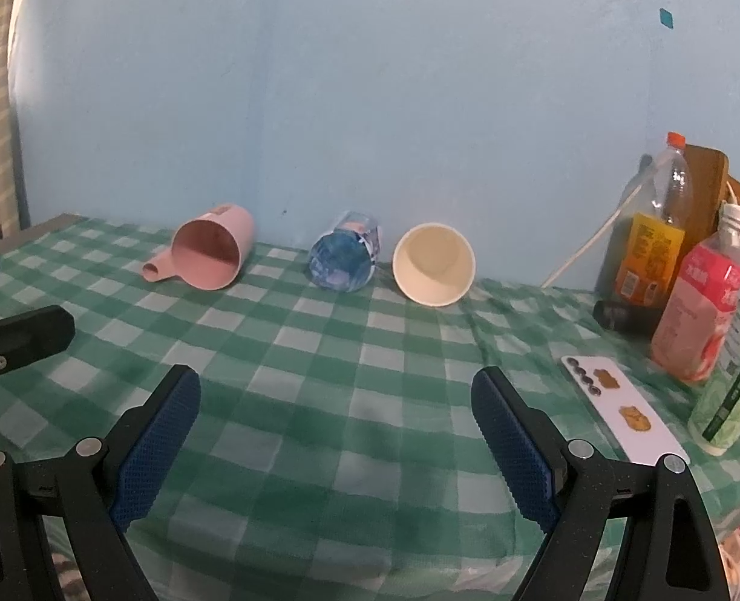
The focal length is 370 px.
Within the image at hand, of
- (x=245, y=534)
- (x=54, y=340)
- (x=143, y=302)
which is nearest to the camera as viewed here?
(x=54, y=340)

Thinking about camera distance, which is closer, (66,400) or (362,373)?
(66,400)

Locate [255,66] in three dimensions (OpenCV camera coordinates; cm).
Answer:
(-14.3, -29.9, 39.0)

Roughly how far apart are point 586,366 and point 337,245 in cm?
27.7

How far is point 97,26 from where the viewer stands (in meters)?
0.340

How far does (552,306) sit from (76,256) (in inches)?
23.58

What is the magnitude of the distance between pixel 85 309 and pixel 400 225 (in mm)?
381

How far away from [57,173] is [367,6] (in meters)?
0.569

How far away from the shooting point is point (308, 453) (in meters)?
0.197

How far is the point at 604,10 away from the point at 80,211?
88.8 centimetres

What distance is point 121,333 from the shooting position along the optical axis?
0.827ft

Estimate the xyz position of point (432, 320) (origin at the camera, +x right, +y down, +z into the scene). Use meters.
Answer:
(0.063, 0.020, 0.369)

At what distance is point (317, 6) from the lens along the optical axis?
354 mm

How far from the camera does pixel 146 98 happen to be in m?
0.402

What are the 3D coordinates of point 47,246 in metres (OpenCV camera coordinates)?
(-0.424, -0.063, 0.350)

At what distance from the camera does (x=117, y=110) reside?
16.02 inches

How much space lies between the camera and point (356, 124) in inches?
16.67

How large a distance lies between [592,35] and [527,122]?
0.594 ft

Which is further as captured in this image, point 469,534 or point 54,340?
point 469,534

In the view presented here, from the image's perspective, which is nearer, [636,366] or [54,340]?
[54,340]

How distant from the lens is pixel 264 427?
208 mm

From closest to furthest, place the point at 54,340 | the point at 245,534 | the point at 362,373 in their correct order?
the point at 54,340 < the point at 245,534 < the point at 362,373

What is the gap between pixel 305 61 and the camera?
38.9cm
